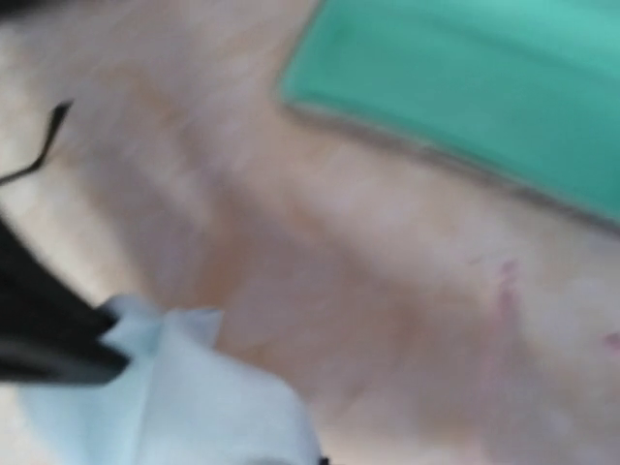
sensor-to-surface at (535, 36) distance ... 205 millimetres
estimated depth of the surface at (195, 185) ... 208 millimetres
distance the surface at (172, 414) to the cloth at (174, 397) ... 4 millimetres
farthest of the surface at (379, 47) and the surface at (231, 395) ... the surface at (379, 47)
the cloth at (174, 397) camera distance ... 104 millimetres
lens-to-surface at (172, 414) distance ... 104 millimetres
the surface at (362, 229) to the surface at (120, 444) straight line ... 118 millimetres
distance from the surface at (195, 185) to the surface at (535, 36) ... 167 millimetres
